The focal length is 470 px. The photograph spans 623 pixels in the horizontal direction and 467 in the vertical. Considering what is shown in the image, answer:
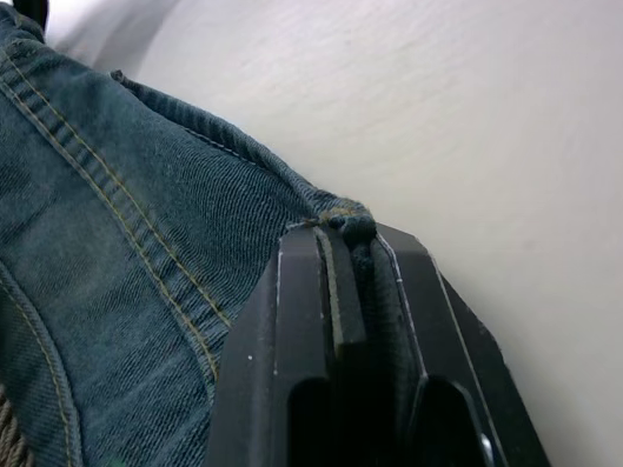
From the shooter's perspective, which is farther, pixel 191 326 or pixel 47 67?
pixel 47 67

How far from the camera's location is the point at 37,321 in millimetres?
126

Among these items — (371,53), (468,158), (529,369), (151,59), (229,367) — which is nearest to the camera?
(229,367)

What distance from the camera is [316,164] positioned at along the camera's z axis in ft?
0.43

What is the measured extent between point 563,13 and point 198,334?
12.9cm

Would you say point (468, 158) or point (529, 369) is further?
point (468, 158)

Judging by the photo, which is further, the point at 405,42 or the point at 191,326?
the point at 405,42

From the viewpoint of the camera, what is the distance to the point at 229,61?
191 mm

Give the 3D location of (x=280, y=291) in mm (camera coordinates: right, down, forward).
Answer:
(-4, 8, 66)

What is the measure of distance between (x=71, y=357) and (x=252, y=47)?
13.6cm

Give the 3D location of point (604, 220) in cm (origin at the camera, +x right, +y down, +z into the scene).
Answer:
(5.9, -0.3, 9.2)

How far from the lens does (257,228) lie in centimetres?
10.6

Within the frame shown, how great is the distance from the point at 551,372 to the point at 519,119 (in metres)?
0.06

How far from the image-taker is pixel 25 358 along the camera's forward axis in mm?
118

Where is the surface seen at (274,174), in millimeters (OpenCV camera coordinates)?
(-9, -14, 114)

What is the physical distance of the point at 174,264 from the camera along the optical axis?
0.378 feet

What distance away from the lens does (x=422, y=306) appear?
2.54 inches

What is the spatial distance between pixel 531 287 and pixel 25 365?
0.12 metres

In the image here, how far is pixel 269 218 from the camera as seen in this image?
0.11 m

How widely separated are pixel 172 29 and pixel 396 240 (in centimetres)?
21.0

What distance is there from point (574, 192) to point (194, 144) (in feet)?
0.31

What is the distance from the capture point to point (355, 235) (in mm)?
86

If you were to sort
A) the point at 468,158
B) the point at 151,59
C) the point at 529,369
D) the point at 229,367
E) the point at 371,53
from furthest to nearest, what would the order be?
the point at 151,59, the point at 371,53, the point at 468,158, the point at 529,369, the point at 229,367
